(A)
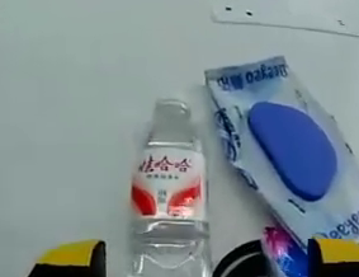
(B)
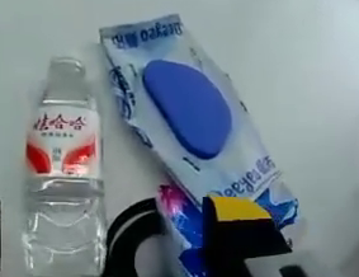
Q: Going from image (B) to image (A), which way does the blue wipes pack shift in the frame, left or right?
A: Right
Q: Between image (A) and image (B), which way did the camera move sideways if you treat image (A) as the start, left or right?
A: Right
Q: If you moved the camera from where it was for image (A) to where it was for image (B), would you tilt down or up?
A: Down
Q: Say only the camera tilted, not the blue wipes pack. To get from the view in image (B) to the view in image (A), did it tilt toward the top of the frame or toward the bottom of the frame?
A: Toward the top of the frame
